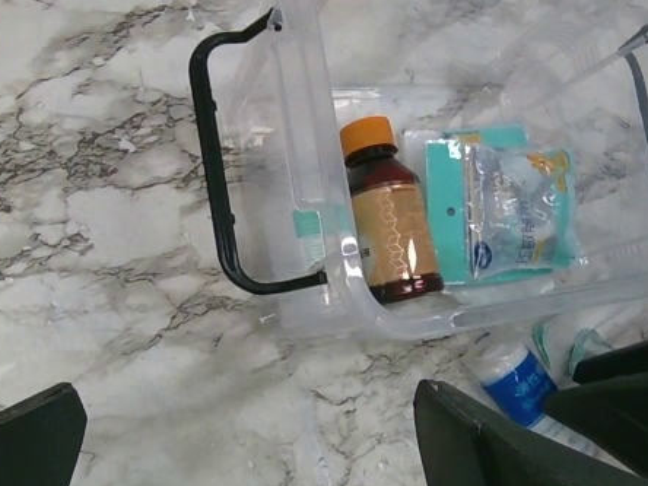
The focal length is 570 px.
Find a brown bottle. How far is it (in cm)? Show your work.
Pixel: (394, 238)
Edge pixels: (366, 119), (408, 298)
Apparent size = sqrt((408 - 366)**2 + (298 - 119)**2) = 184 px
Actual size ~ 9.9 cm
Depth = focal length * actual size / apparent size = 570 * 9.9 / 184 = 30.7 cm
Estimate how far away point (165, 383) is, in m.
0.291
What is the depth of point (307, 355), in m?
0.316
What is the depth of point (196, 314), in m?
0.299
